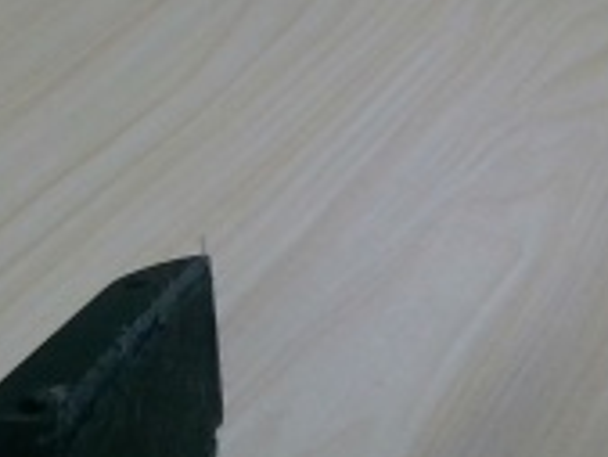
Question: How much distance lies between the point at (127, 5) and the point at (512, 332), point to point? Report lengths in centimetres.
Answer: 19.8

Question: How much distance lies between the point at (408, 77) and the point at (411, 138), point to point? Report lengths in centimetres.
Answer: 2.8

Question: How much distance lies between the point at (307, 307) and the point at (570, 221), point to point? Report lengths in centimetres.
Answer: 8.7

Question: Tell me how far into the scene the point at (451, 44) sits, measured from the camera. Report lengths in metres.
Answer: 0.288

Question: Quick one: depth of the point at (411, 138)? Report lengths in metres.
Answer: 0.265

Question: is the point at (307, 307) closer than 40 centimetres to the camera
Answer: Yep

